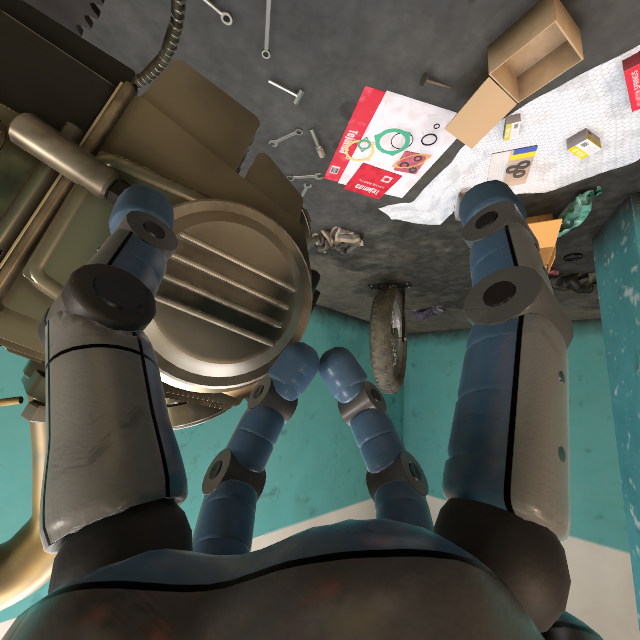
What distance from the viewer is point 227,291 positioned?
12.4 centimetres

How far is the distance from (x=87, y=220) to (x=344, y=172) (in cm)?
89.6

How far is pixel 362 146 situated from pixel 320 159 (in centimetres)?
12.2

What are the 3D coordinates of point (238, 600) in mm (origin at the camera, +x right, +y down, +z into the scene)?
(-7, 26, 29)

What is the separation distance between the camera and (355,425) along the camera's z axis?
0.378 feet

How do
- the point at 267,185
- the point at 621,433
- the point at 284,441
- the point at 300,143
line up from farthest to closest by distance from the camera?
1. the point at 284,441
2. the point at 621,433
3. the point at 300,143
4. the point at 267,185

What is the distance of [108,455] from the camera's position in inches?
1.65

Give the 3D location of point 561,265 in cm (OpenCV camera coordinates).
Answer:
(108.1, -24.4, 143.3)

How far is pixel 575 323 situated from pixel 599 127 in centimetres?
207.1

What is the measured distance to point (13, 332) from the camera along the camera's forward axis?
12.2 centimetres

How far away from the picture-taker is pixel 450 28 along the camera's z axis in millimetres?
543

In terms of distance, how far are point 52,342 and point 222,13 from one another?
720 mm

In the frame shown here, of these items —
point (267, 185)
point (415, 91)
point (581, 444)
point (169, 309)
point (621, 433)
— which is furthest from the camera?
point (581, 444)

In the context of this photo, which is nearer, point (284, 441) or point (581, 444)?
point (284, 441)

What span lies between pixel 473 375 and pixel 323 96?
0.797 meters

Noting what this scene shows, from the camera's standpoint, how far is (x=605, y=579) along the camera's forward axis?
1970mm

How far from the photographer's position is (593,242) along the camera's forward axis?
1171 millimetres

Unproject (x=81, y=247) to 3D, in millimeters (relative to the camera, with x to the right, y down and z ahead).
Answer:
(-91, -28, 122)

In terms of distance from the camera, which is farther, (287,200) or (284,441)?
(284,441)

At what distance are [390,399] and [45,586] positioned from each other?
244.3 cm

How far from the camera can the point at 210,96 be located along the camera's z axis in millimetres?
148

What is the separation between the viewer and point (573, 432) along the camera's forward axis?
2.209 metres
